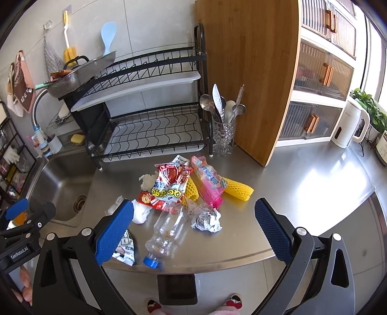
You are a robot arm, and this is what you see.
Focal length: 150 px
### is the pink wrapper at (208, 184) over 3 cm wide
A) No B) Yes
B

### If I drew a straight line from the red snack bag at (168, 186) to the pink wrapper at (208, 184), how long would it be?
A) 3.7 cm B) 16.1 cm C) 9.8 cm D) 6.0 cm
C

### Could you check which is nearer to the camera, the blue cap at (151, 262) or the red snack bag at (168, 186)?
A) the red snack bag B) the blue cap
B

